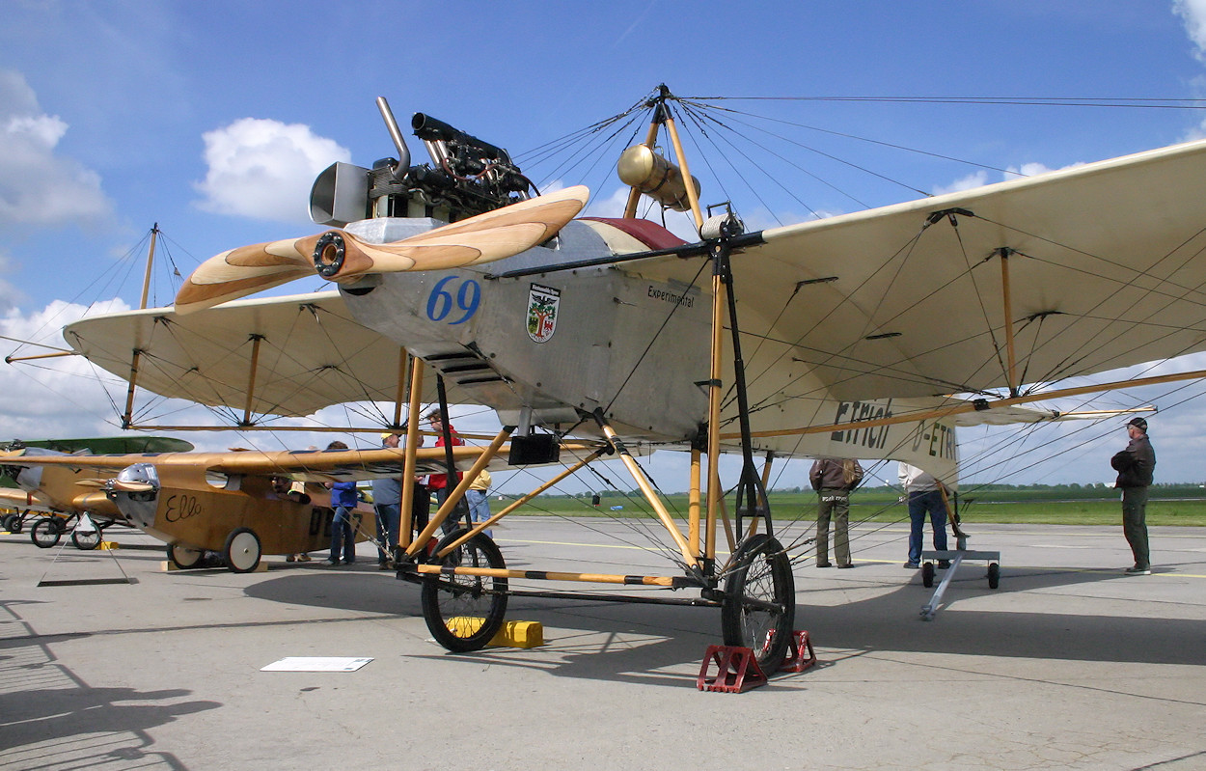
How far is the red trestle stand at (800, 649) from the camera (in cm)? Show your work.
Endpoints: (797, 630), (797, 672)
Actual span ≈ 31.0 cm
Apparent span = 672 - 630 = 42 px
Focal length ≈ 830 px
Distance = focal length * actual span / apparent span = 830 * 31.0 / 42 = 612.6 cm
